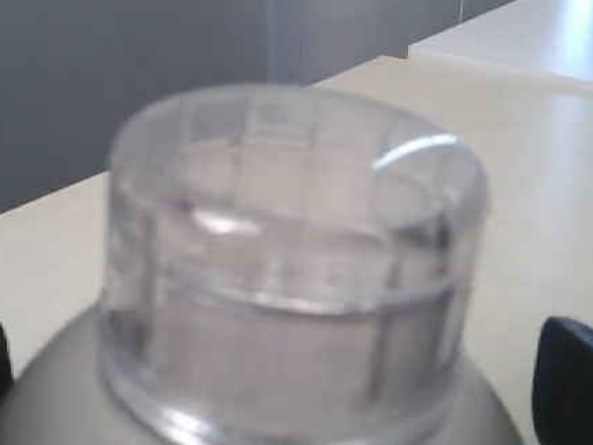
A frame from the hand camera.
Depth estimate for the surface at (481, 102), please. Approx. 0.691 m
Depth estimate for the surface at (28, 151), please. Approx. 0.890 m
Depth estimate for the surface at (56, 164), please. Approx. 0.929 m
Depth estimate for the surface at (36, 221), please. Approx. 0.501 m
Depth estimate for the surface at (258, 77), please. Approx. 1.203 m
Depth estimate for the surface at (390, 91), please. Approx. 0.728 m
